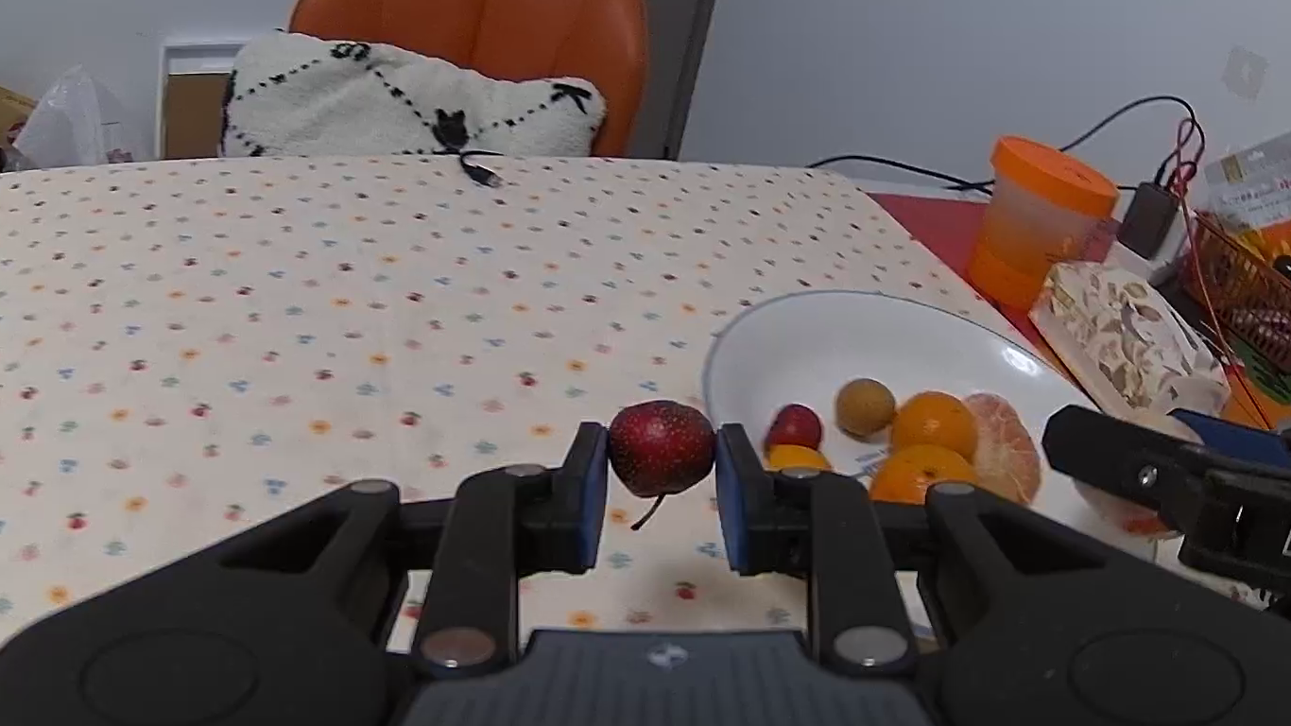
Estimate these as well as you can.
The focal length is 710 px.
Which half of the photo, left or right, would you crop off to keep the orange-lidded cup?
left
If the photo were rotated 180 degrees, which side of the patterned tissue pack would the small dark red fruit near (662,447) be on, right or left?
right
A pointer held at the peeled citrus should indicate the small dark red fruit near (662,447). Which way in the image does it aim horizontally, right or left?
left
From the camera, which is not to the left of the other, the patterned tissue pack or the brown round fruit near (866,406)?
the patterned tissue pack
